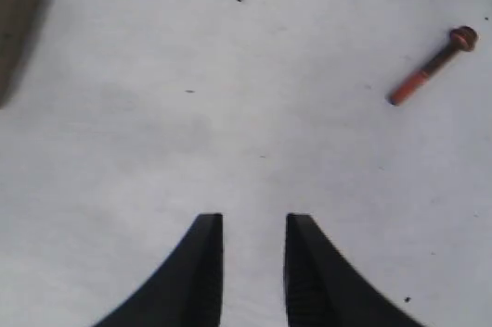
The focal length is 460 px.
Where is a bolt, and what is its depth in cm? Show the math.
Pixel: (432, 66)
Edges: (388, 95), (474, 30)
Span in pixels = sqrt((474 - 388)^2 + (95 - 30)^2) = 108 px
True span ≈ 7.9 cm
Distance = focal length * true span / span in pixels = 460 * 7.9 / 108 = 33.6 cm
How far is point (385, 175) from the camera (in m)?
0.327
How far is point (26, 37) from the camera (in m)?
0.328
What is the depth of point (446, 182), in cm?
32.8
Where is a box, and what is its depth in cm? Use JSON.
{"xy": [6, 32], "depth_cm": 30.6}
